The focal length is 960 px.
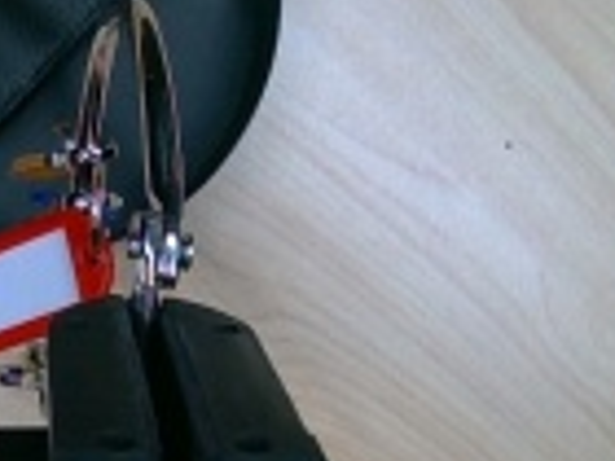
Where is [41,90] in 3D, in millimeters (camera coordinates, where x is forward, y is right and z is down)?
(306, -86, -46)

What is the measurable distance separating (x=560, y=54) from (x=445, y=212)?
0.213 ft

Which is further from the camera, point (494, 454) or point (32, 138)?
point (494, 454)

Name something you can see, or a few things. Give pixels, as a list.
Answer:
- red tag [15, 283]

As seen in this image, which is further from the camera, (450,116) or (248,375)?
(450,116)

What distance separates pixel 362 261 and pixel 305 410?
0.055 meters

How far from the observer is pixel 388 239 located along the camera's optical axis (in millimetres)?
345

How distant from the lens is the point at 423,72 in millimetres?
348

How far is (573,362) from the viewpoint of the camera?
14.37 inches

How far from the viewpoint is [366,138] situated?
343mm

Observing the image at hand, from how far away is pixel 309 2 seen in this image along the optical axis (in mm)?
337

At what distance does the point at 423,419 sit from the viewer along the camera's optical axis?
0.349 m

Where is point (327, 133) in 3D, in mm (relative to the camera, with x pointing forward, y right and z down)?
(339, 5, -32)

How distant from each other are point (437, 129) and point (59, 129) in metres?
0.128

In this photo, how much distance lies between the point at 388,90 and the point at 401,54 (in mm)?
12

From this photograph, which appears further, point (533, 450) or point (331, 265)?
point (533, 450)

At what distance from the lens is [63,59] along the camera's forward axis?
0.308m

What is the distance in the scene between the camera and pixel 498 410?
35.7 cm
